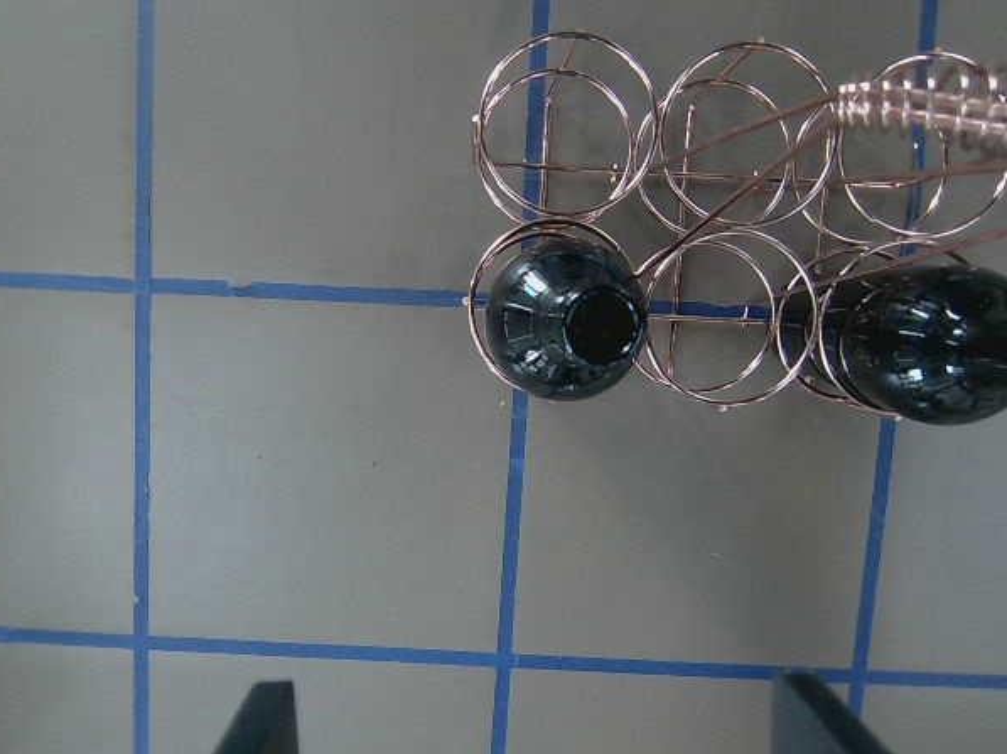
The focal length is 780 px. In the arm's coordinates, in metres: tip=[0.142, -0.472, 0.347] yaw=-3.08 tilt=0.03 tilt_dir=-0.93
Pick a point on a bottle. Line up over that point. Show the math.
Bottle: at (565, 307)
Going straight down, the gripper lands at: (501, 459)
Gap right in the picture: about 0.017 m
Gap up in the picture: about 0.083 m
Picture right, in the arm's axes = (cos(yaw), sin(yaw)) = (cos(-3.08), sin(-3.08)) = (-0.998, -0.062)
Picture up, in the arm's axes = (-sin(yaw), cos(yaw)) = (0.062, -0.998)
Move = gap right * picture right + gap up * picture up = 0.017 * (-0.998, -0.062) + 0.083 * (0.062, -0.998) = (-0.012, -0.084) m
Target = tip + move = (0.142, -0.472) + (-0.012, -0.084) = (0.130, -0.556) m
Distance to move = sqrt((-0.012)^2 + (-0.084)^2) = 0.085 m
Lined up before the move (within 0.02 m)? 0.085 >= 0.02, so no
